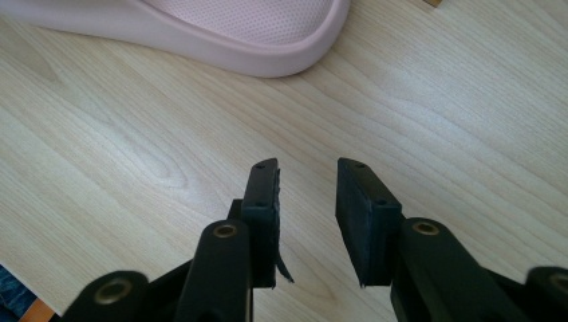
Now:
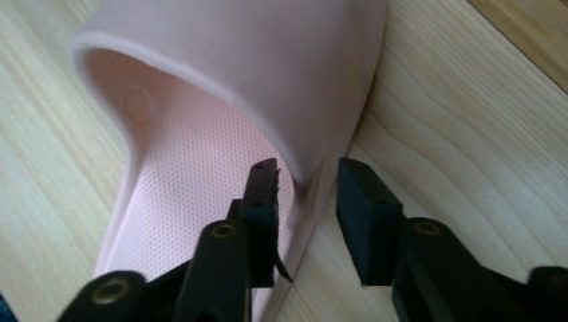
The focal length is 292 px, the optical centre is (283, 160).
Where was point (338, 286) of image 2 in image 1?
[202, 121]
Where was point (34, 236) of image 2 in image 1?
out of view
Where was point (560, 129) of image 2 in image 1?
out of view
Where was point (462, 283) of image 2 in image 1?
on the gripper
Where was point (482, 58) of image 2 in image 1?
out of view
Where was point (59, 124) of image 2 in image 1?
out of view
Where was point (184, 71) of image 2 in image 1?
out of view
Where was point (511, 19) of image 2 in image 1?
out of view
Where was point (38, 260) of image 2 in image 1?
out of view
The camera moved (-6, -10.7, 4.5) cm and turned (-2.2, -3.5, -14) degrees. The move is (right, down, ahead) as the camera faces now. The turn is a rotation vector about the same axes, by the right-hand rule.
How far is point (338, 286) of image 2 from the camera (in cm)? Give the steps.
In image 1: (202, 121)
Lens distortion: small
With the camera's turn undone = (202, 121) rotated by (2.2, 3.5, 14) degrees = (233, 94)
Parallax in y = 94 − 286 = -192 px
Pixels from centre = 94 − 160 = -66 px
Depth = (focal length × move down − pixels from centre × move ahead) ÷ parallax = (292 × (-10.7) − (-66) × 4.5) ÷ (-192) = (-3124.4 − (-297)) ÷ (-192) = -2827.4 ÷ (-192) = 14.7 cm
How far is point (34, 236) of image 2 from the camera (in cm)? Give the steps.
In image 1: out of view, so can't triangulate
Estimated depth ≈ 17.1 cm
